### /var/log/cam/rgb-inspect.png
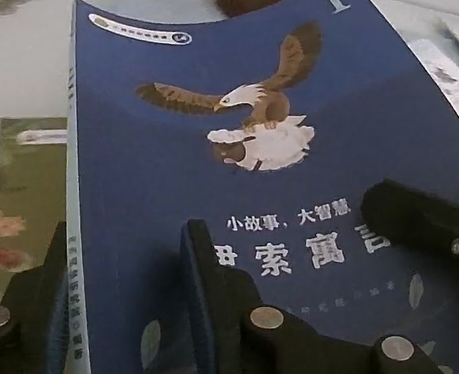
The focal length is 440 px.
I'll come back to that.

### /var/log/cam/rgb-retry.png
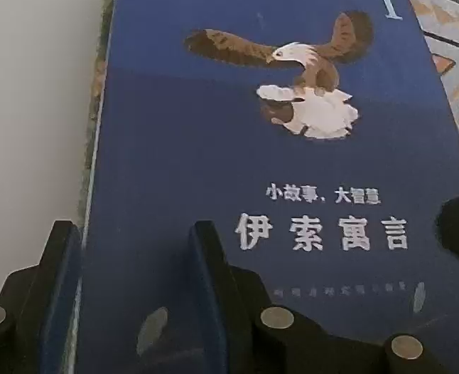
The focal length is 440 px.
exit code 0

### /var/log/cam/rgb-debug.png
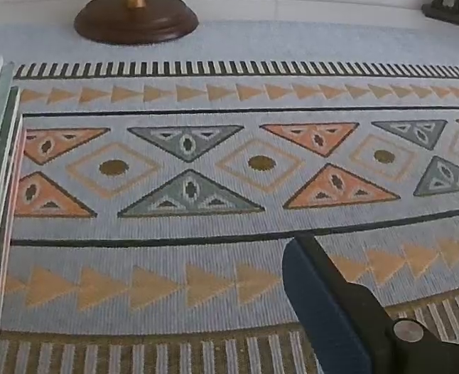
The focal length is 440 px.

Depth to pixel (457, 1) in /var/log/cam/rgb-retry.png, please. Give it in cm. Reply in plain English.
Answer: The z-distance from the camera to pixel (457, 1) in /var/log/cam/rgb-retry.png is 31.8 cm.
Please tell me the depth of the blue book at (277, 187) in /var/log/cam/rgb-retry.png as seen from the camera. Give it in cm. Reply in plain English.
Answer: The distance from the camera to the blue book at (277, 187) in /var/log/cam/rgb-retry.png is 15.6 cm.
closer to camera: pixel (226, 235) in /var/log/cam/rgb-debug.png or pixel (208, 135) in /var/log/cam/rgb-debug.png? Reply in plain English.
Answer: Of the two, pixel (226, 235) in /var/log/cam/rgb-debug.png and pixel (208, 135) in /var/log/cam/rgb-debug.png, the one nearest the camera is pixel (226, 235) in /var/log/cam/rgb-debug.png.
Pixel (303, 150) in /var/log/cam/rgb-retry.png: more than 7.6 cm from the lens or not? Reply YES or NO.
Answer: YES.
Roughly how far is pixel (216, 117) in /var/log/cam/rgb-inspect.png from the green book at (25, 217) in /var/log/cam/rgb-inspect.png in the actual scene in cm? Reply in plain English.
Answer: distance from pixel (216, 117) in /var/log/cam/rgb-inspect.png to the green book at (25, 217) in /var/log/cam/rgb-inspect.png is roughly 12.1 cm
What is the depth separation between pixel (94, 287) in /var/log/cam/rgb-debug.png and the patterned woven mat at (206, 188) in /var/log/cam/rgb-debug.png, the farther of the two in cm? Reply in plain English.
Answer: With pixel (94, 287) in /var/log/cam/rgb-debug.png set to zero depth, the patterned woven mat at (206, 188) in /var/log/cam/rgb-debug.png sits at 6.7 cm.
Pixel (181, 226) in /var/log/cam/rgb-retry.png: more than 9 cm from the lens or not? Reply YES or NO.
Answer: YES.
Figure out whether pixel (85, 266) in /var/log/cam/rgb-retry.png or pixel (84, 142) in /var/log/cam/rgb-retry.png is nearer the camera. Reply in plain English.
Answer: Between pixel (84, 142) in /var/log/cam/rgb-retry.png and pixel (85, 266) in /var/log/cam/rgb-retry.png, the one closer to the camera is pixel (85, 266) in /var/log/cam/rgb-retry.png.
